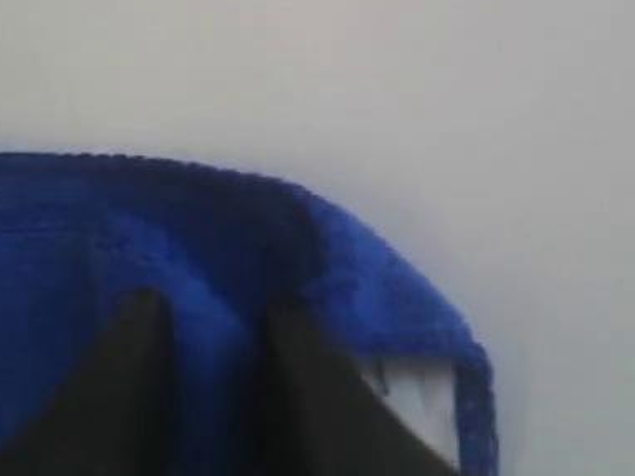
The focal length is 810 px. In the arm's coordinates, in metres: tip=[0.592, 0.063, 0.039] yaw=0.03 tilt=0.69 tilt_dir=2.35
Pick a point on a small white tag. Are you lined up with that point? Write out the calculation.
Small white tag: pixel (420, 404)
Where the gripper would land, going straight down: (299, 333)
Gap right in the picture ≈ 0.024 m
Gap up in the picture ≈ -0.009 m
Picture right, in the arm's axes = (cos(yaw), sin(yaw)) = (cos(0.03), sin(0.03)) = (1.000, 0.030)
Picture up, in the arm's axes = (-sin(yaw), cos(yaw)) = (-0.030, 1.000)
Move = gap right × picture right + gap up × picture up = 0.024 × (1.000, 0.030) + (-0.009) × (-0.030, 1.000) = (0.024, -0.008) m
Target = tip + move = (0.592, 0.063) + (0.024, -0.008) = (0.616, 0.055) m
Distance to move = √(0.024² + (-0.008)²) = 0.025 m
Lined up (within 0.02 m)? 0.025 ≥ 0.02, so no
